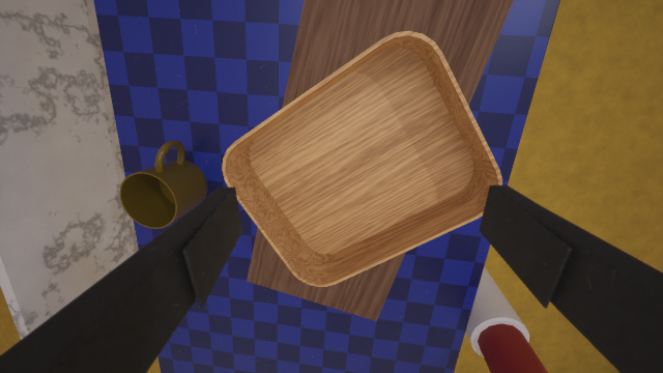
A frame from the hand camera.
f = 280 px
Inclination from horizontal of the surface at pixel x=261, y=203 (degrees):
90
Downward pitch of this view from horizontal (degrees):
70
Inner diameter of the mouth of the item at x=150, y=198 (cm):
7.8
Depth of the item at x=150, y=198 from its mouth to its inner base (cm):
7.2
